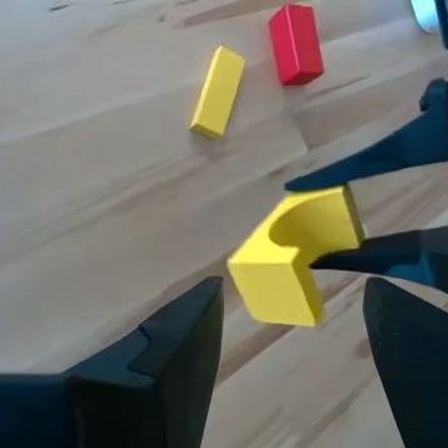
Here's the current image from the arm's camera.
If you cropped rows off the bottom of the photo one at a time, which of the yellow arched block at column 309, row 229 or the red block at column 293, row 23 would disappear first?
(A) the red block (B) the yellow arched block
B

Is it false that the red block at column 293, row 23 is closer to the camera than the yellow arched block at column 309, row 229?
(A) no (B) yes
B

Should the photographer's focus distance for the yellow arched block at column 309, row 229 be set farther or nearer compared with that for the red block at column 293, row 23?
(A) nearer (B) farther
A

